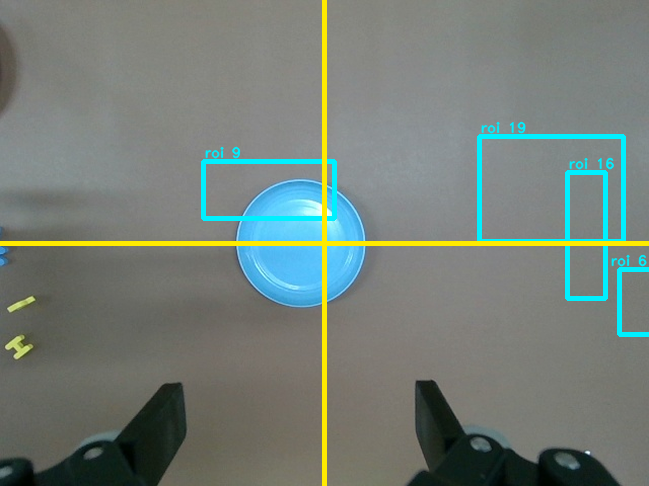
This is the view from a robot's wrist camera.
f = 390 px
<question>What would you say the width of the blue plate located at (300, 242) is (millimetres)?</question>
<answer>Somewhere near 199 mm.</answer>
